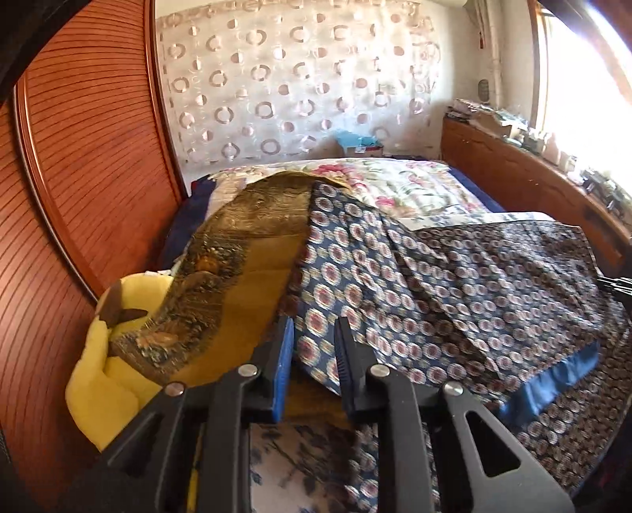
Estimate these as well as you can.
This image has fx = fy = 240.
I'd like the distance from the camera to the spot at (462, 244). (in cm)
The spot at (462, 244) sits 29.3 cm from the camera.
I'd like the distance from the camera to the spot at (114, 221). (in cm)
The spot at (114, 221) sits 54.0 cm from the camera.
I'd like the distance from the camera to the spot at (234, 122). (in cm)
The spot at (234, 122) sits 160.5 cm from the camera.
